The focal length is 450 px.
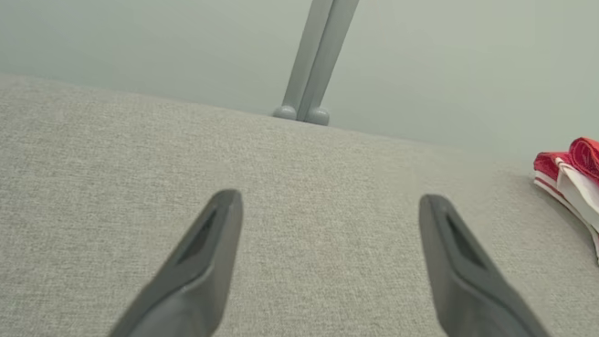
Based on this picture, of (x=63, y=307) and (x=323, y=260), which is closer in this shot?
(x=63, y=307)

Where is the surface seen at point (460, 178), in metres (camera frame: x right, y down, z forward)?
(0.137, 0.009, 0.380)

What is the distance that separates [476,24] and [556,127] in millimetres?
285

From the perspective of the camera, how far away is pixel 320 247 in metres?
0.253

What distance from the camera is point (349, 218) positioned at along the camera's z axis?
28.2 cm

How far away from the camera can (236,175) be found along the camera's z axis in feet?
0.935

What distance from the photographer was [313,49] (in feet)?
2.118

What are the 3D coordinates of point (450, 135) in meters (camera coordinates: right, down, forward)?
(0.262, -0.057, 0.776)

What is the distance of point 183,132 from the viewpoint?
0.311m

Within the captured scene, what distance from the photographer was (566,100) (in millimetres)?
778

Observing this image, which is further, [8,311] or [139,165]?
[139,165]

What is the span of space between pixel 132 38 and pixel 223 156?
0.360 m

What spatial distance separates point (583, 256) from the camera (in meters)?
0.335

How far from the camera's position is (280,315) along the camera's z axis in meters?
0.208

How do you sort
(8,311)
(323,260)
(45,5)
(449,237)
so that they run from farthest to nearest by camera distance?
(45,5)
(323,260)
(8,311)
(449,237)

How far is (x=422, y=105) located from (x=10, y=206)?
630 millimetres

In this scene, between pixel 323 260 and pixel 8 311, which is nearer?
pixel 8 311

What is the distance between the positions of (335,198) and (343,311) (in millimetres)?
93

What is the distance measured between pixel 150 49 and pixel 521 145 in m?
0.652

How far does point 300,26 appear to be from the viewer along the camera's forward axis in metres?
0.623

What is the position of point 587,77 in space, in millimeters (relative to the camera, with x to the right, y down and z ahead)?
(497, -158, 759)

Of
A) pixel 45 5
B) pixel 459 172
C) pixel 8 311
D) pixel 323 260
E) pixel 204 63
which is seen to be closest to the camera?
pixel 8 311

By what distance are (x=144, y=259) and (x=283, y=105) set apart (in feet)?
1.635
